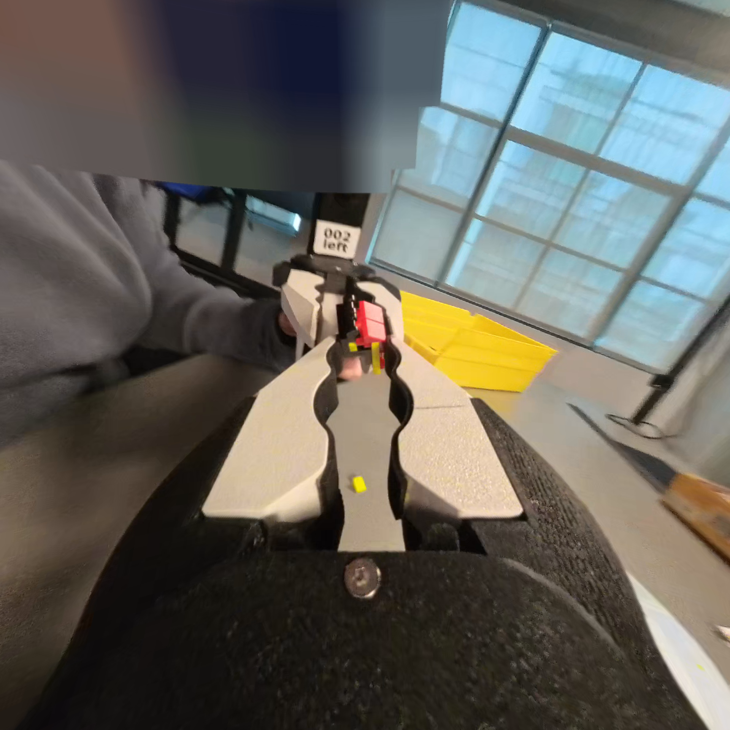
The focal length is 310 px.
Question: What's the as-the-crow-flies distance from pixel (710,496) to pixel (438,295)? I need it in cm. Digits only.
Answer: 270.1

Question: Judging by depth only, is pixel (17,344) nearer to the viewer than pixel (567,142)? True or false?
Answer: True

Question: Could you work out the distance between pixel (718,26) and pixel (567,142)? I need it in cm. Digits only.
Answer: 91.5

